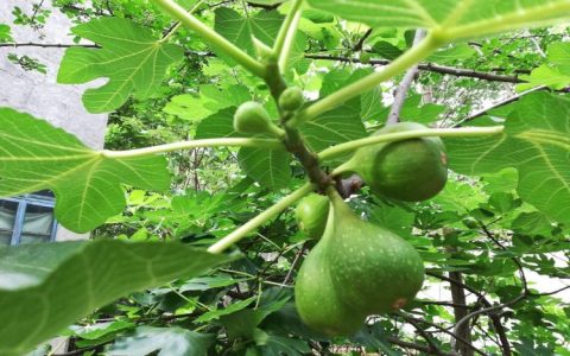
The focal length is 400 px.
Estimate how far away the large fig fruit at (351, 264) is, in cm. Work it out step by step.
Edge pixels: (325, 224), (419, 290)
Physical span ≈ 5.2 cm
Span in pixels = √((419 − 325)² + (290 − 224)²) = 115 px
Distance from the camera = focal length × physical span / span in pixels = 400 × 5.2 / 115 = 18.1 cm
